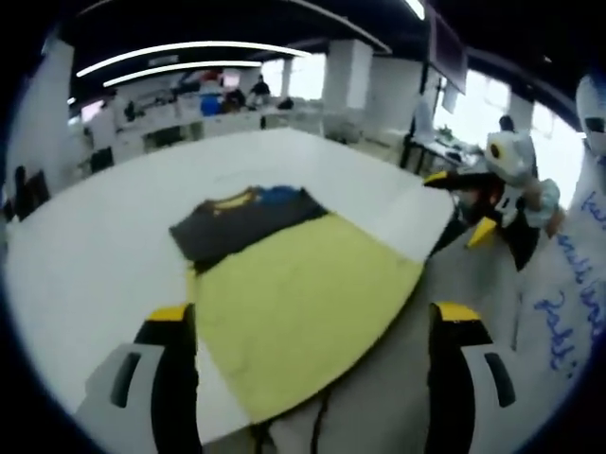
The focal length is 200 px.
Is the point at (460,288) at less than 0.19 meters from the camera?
No

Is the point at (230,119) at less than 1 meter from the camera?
No

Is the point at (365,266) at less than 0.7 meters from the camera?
Yes

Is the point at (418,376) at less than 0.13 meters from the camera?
No

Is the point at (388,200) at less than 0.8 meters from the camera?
Yes

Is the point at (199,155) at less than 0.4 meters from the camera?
No

